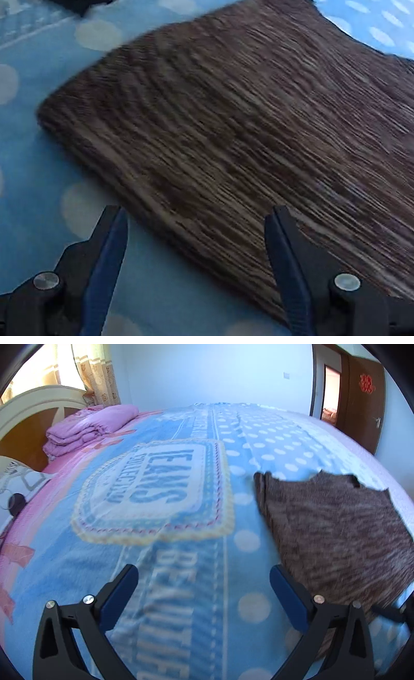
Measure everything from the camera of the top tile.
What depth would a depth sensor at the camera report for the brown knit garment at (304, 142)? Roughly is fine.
18 cm

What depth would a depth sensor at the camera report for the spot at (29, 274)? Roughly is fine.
11 cm

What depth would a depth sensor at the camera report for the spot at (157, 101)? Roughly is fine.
16 cm

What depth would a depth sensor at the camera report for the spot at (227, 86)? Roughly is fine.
18 cm

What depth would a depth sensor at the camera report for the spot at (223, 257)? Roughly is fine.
13 cm

